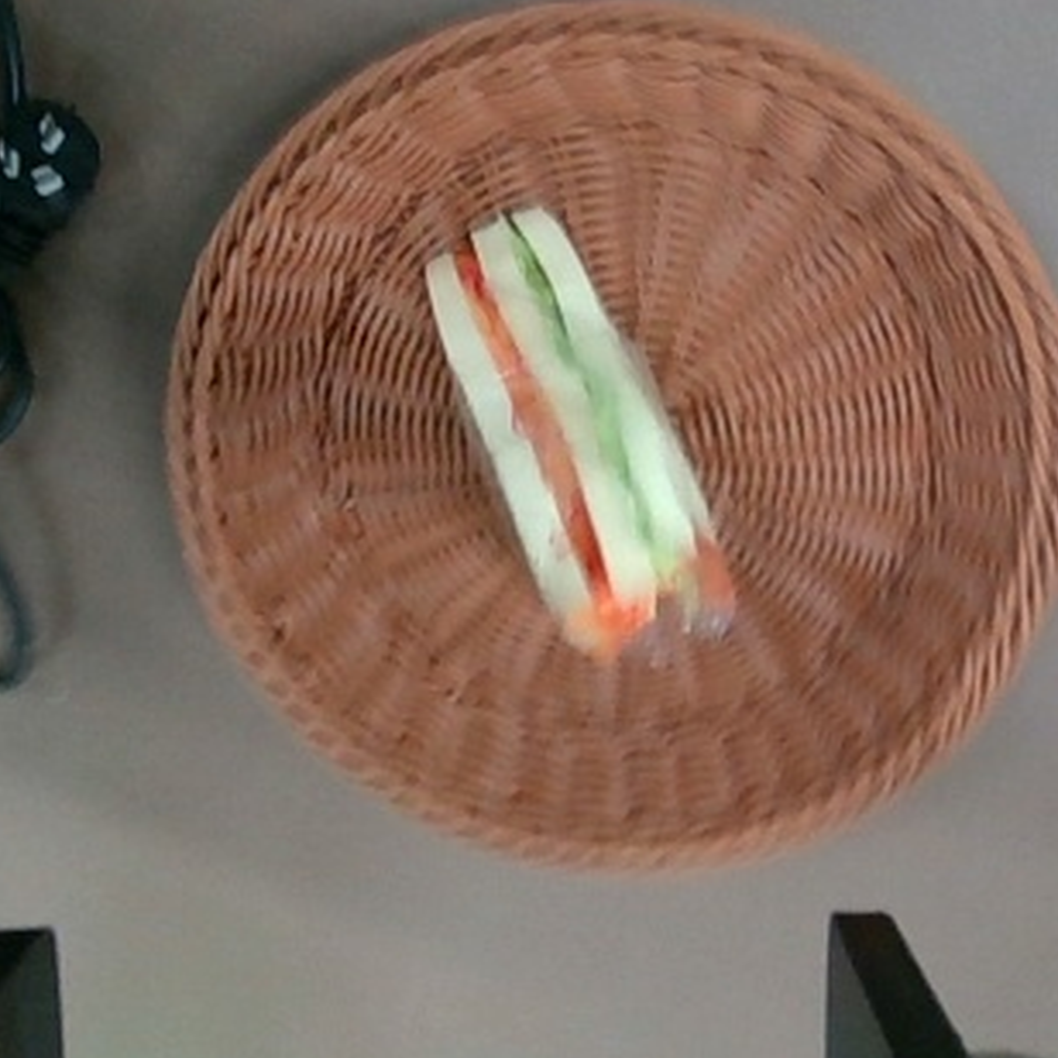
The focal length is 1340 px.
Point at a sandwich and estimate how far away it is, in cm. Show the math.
Location: (571, 434)
Endpoints: (491, 223), (652, 621)
Size in pixels = sqrt((652 - 491)^2 + (621 - 223)^2) = 429 px
Physical size ≈ 13.9 cm
Distance = focal length * physical size / size in pixels = 1340 * 13.9 / 429 = 43.4 cm
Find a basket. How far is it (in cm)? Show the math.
Location: (901, 293)
Endpoints: (623, 1), (623, 863)
Size in pixels = 863 - 1 = 862 px
Physical size ≈ 28.8 cm
Distance = focal length * physical size / size in pixels = 1340 * 28.8 / 862 = 44.8 cm
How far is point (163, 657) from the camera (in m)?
0.514
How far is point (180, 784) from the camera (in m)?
0.528
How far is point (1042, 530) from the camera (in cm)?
44.0
